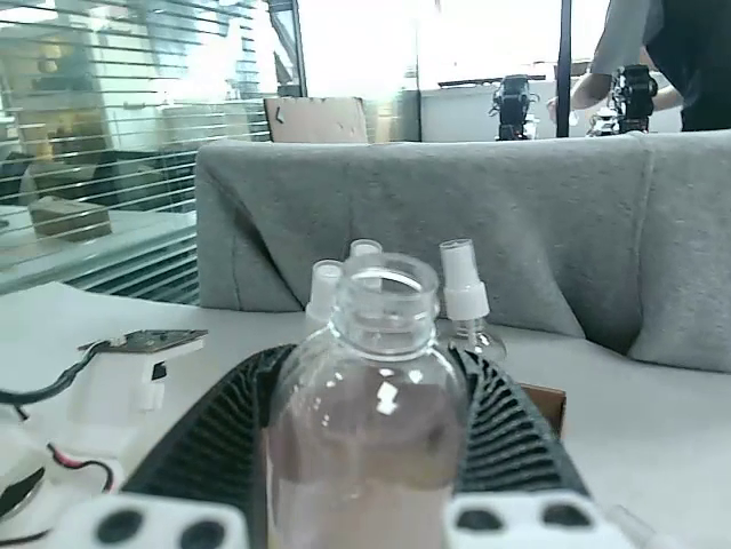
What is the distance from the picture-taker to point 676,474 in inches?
13.90

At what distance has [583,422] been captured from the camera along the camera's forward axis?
1.352 ft

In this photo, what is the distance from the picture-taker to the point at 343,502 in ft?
0.35

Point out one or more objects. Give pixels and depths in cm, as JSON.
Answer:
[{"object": "bottle", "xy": [368, 436], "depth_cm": 10.4}]

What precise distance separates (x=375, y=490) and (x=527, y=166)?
0.38 meters

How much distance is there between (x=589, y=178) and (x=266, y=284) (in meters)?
0.38

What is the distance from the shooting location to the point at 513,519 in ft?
0.24

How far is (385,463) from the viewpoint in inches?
4.13

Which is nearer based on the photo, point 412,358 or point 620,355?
point 412,358

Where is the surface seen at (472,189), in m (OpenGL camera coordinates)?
(0.089, 0.077, -0.465)

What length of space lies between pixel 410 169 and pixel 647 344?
267 mm

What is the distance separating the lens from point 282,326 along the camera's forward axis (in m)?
0.61

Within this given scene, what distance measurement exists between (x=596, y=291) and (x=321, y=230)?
283mm

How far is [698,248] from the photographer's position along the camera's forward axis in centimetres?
40.7

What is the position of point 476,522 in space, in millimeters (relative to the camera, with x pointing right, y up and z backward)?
(15, -36, -75)

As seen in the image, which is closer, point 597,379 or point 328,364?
point 328,364

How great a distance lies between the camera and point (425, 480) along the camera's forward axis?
10.7cm

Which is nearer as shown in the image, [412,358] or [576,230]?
[412,358]
